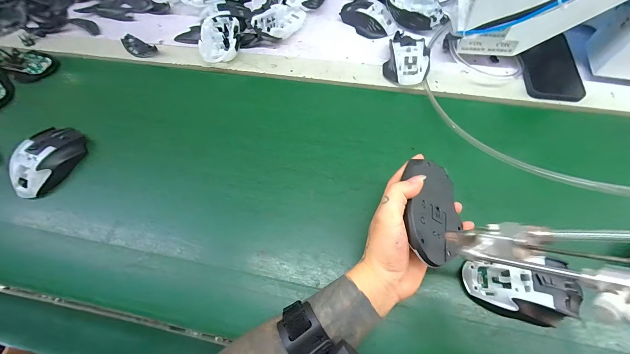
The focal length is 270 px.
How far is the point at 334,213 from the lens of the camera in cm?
36.8

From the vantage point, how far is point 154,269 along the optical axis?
13.65 inches

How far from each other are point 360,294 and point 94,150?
1.522 feet

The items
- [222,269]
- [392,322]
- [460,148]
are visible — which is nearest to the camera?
[392,322]

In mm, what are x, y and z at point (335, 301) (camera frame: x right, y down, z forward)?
(19, 115, 253)

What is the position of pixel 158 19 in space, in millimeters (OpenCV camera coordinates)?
(-329, -332, 575)

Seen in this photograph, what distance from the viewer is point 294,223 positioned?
365 millimetres

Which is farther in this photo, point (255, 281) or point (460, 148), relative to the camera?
point (460, 148)

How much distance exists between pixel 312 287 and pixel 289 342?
0.321ft

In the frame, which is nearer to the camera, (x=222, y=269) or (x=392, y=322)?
(x=392, y=322)

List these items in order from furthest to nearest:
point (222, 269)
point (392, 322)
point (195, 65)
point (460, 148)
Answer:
point (195, 65) → point (460, 148) → point (222, 269) → point (392, 322)

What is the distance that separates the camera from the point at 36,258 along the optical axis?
38.1 centimetres

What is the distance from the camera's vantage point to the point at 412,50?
1.466 ft

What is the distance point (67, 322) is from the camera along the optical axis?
1.052ft

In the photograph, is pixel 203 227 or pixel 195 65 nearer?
pixel 203 227

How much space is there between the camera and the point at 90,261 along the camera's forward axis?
35.8 cm

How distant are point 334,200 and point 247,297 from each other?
165 millimetres

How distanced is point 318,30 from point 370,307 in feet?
1.66

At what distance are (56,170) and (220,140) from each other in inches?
9.47

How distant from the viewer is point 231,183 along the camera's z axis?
0.40 meters

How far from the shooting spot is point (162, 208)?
1.271 feet

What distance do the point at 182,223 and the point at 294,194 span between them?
15.9cm

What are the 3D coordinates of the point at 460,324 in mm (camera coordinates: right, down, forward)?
(166, 168, 311)
